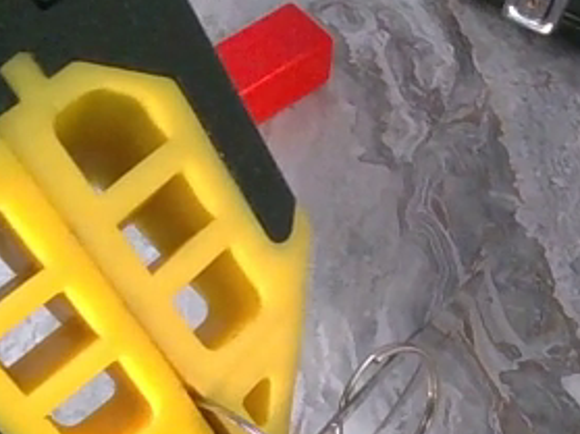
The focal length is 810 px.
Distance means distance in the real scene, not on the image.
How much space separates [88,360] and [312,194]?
261 mm

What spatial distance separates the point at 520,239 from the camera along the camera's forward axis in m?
0.340

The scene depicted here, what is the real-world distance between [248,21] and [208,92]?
312mm

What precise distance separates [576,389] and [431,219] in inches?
3.50

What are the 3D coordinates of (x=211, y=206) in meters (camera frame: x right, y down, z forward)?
(-0.009, -0.001, 0.097)

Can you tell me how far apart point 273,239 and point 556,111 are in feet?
0.998

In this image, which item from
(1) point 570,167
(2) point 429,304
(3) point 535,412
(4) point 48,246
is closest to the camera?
(4) point 48,246

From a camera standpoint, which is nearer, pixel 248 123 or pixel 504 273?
pixel 248 123

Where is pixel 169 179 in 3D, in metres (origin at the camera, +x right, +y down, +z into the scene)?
(-0.014, -0.004, 0.095)

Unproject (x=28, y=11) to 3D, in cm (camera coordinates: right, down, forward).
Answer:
(-2.7, -2.1, 8.4)

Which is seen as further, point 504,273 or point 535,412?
point 504,273

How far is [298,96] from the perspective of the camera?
1.202 feet

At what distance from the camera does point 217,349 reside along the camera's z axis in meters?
0.100

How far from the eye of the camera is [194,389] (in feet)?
0.323

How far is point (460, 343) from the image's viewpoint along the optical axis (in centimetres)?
31.6

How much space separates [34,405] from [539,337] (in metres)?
0.264

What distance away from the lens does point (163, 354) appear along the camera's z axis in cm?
9.6

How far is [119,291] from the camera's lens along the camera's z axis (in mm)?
91

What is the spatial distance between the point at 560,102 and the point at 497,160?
0.153 feet

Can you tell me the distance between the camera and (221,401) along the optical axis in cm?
10.0

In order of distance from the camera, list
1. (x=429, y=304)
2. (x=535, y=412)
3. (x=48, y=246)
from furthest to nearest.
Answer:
(x=429, y=304), (x=535, y=412), (x=48, y=246)

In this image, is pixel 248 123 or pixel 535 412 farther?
pixel 535 412

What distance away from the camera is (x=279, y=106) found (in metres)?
0.364
